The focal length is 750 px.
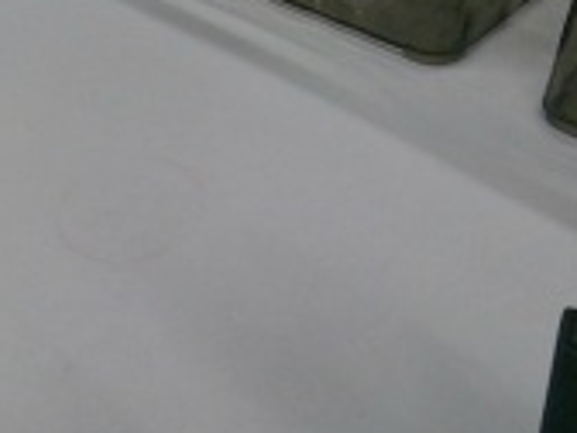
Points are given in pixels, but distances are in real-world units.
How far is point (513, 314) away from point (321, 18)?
125 mm

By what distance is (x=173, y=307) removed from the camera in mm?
170

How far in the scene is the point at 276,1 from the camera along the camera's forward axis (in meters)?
0.261

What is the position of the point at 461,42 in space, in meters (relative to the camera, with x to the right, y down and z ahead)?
(0.048, -0.049, 0.230)

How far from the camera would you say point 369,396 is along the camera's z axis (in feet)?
0.501

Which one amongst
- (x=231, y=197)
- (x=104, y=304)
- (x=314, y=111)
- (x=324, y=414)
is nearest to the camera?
(x=324, y=414)

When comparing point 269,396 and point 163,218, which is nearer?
point 269,396

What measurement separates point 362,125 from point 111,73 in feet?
0.266

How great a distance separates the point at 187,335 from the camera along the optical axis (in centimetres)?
16.4

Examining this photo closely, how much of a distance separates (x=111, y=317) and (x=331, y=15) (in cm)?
12.9

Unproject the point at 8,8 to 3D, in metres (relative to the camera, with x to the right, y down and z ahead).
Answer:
(-0.102, -0.076, 0.266)

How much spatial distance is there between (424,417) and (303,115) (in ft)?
0.323

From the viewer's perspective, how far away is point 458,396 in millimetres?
153

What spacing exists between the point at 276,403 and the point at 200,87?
0.365ft

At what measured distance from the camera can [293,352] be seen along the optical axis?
161mm

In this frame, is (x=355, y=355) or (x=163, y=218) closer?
(x=355, y=355)

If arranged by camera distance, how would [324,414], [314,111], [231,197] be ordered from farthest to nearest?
[314,111], [231,197], [324,414]

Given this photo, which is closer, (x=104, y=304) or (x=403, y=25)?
(x=104, y=304)

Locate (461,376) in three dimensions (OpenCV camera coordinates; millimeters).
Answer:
(35, 33, 156)

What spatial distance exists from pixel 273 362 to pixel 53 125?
0.106 m

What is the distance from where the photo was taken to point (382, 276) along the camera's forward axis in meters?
0.175

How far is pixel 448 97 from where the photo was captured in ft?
0.725

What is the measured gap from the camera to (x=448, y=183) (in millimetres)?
197
